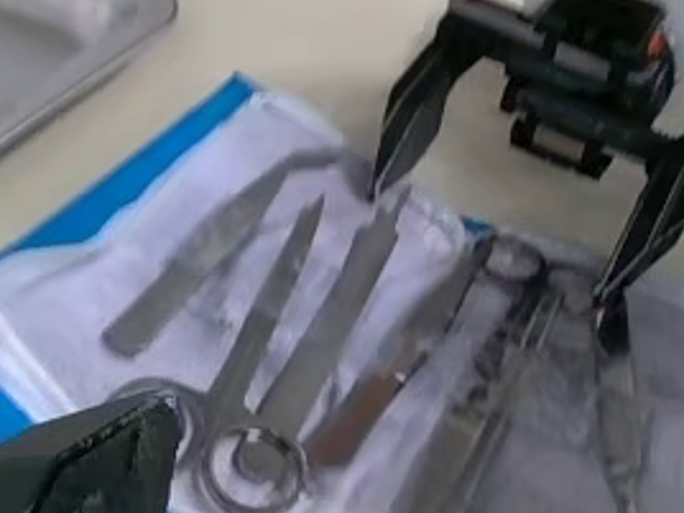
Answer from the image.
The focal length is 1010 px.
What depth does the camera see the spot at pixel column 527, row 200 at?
approximately 13 in
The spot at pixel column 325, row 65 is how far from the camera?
approximately 15 in
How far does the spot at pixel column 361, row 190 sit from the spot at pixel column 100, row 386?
approximately 5 in
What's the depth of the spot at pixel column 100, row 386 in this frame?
approximately 9 in
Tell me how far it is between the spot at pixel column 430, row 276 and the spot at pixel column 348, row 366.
approximately 2 in
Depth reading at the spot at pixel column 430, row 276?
approximately 11 in
